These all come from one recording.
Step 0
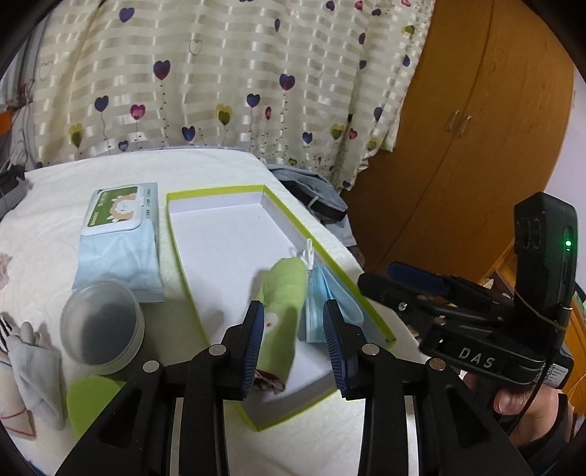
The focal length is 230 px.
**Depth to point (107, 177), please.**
29.6 centimetres

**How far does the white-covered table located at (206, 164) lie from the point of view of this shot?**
41.4 centimetres

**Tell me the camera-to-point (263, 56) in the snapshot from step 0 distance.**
49.0 centimetres

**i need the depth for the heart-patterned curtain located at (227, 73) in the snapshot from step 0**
50.6 centimetres

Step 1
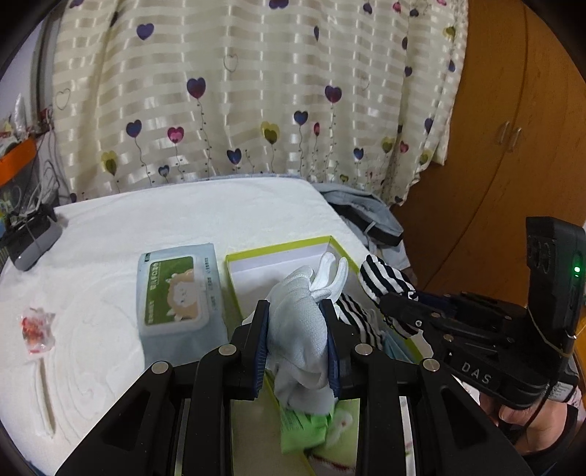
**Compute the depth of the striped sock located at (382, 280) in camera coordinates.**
17.0 centimetres

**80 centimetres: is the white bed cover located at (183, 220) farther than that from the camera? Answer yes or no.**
no

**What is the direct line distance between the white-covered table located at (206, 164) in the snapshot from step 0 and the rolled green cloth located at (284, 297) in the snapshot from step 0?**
36.4 centimetres

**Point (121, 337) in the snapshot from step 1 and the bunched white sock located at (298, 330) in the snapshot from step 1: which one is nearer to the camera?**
the bunched white sock located at (298, 330) in the snapshot from step 1

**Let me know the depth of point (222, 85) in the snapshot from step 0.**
53.0 centimetres

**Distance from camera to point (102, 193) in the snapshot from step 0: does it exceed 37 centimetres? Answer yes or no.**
no

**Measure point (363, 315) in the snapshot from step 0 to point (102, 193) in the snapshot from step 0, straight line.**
30.8 centimetres

